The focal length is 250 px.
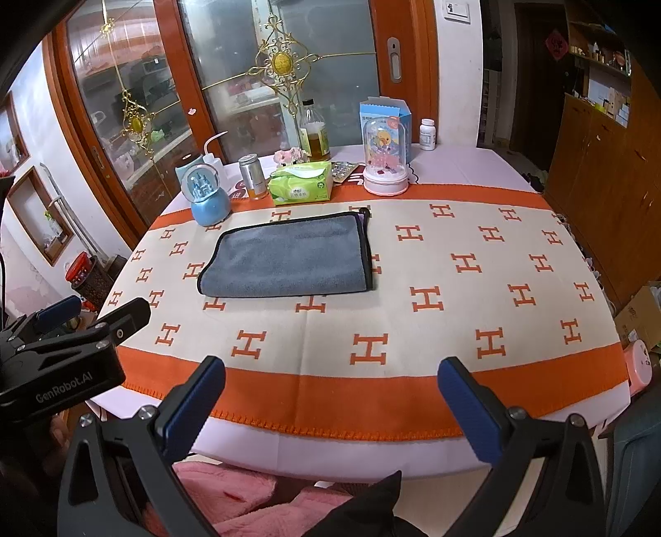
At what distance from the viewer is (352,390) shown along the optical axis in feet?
0.96

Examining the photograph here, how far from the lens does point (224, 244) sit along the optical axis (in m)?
0.48

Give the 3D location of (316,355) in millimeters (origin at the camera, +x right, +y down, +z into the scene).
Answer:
(-20, 96, 331)

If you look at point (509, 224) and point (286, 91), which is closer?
point (509, 224)

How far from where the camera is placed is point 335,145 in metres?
0.82

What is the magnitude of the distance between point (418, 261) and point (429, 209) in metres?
0.16

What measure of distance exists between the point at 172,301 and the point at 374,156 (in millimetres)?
516

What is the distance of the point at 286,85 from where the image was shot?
2.077ft

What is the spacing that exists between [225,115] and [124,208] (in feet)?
2.83

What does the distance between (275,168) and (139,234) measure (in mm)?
1077

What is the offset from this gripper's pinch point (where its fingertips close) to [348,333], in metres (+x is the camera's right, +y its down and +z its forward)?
(0.023, 0.033, 0.215)

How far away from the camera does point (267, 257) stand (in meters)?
0.45

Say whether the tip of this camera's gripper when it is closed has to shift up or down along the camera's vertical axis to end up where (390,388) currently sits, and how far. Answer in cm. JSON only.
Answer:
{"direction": "down", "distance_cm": 9.2}

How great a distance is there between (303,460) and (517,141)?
12.238 feet

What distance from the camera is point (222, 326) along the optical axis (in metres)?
0.38

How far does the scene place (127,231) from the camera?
1102mm

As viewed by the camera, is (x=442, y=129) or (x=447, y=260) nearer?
(x=447, y=260)

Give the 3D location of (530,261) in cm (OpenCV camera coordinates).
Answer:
(37.8, -4.2, 37.1)

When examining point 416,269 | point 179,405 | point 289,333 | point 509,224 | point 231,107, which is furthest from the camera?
point 231,107

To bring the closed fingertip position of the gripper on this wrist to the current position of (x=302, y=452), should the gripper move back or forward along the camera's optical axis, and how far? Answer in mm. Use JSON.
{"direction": "forward", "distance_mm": 122}

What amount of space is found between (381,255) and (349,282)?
0.313ft

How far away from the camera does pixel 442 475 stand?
0.21 meters

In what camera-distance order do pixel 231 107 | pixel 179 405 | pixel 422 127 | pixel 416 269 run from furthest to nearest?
pixel 231 107, pixel 422 127, pixel 416 269, pixel 179 405

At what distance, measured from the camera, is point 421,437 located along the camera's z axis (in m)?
0.24

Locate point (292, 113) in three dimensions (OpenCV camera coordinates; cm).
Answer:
(-13.4, -59.0, 72.8)

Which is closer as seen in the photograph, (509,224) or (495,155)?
(509,224)

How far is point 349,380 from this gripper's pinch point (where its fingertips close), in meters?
0.19
